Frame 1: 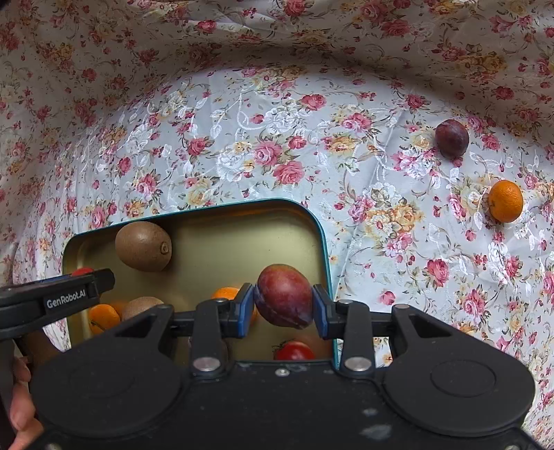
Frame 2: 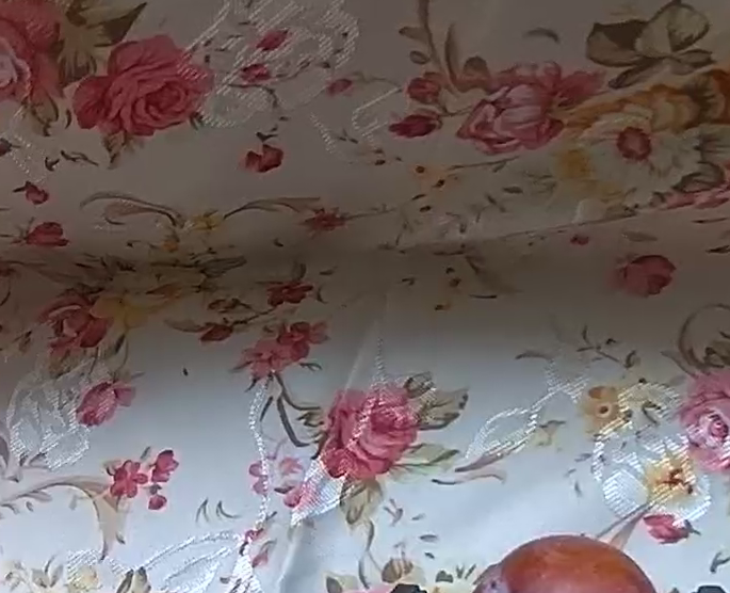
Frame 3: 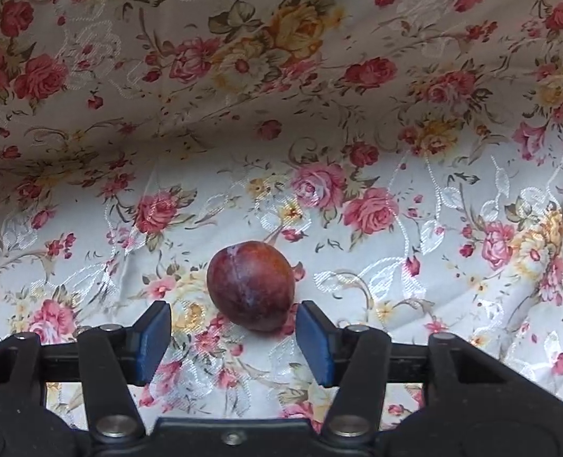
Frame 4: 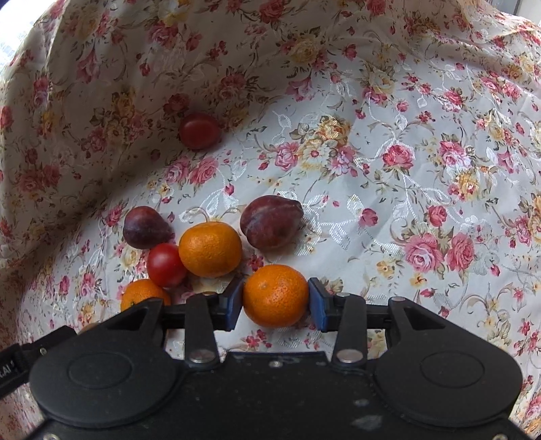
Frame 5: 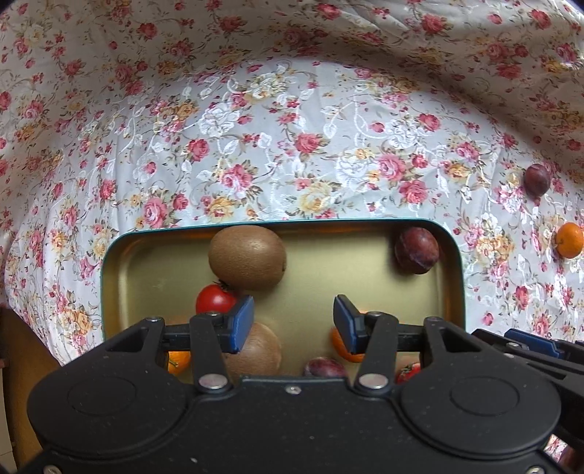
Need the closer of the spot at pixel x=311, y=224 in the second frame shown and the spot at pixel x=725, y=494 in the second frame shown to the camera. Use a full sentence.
Of the spot at pixel x=725, y=494 in the second frame shown and the spot at pixel x=311, y=224 in the second frame shown, the one nearer the lens is the spot at pixel x=725, y=494 in the second frame shown.
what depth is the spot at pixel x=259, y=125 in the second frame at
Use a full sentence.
The z-distance from the camera to the spot at pixel x=259, y=125 in the second frame is 0.154 m.
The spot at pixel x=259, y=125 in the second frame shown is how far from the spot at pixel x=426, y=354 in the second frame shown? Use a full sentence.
The straight-line distance between the spot at pixel x=426, y=354 in the second frame shown and the spot at pixel x=259, y=125 in the second frame shown is 0.067 m.
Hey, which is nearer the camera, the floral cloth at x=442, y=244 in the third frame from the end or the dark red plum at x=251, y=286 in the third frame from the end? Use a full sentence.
Between the floral cloth at x=442, y=244 in the third frame from the end and the dark red plum at x=251, y=286 in the third frame from the end, the one that comes first in depth is the dark red plum.
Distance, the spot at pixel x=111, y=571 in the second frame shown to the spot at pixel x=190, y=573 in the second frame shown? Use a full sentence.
Going straight from the spot at pixel x=111, y=571 in the second frame shown to the spot at pixel x=190, y=573 in the second frame shown covers 0.021 m.
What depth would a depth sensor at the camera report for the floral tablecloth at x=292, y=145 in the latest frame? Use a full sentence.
The z-distance from the camera to the floral tablecloth at x=292, y=145 in the latest frame is 0.250 m.
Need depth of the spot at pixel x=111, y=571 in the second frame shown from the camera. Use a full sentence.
The distance between the lens and the spot at pixel x=111, y=571 in the second frame shown is 0.174 m.
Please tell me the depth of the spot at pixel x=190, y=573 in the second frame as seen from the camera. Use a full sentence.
The camera's distance to the spot at pixel x=190, y=573 in the second frame comes out to 0.171 m.
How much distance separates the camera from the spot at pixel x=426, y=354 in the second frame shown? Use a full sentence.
The distance from the camera to the spot at pixel x=426, y=354 in the second frame shown is 0.184 m.
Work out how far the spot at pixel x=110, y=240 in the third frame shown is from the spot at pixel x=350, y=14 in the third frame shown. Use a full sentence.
The distance from the spot at pixel x=110, y=240 in the third frame shown to the spot at pixel x=350, y=14 in the third frame shown is 0.156 m.
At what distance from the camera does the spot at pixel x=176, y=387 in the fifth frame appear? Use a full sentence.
The picture puts the spot at pixel x=176, y=387 in the fifth frame at a depth of 0.054 m.
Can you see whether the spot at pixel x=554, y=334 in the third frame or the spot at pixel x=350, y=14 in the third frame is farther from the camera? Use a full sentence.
Checking the spot at pixel x=554, y=334 in the third frame against the spot at pixel x=350, y=14 in the third frame, the farther from the camera turns out to be the spot at pixel x=554, y=334 in the third frame.
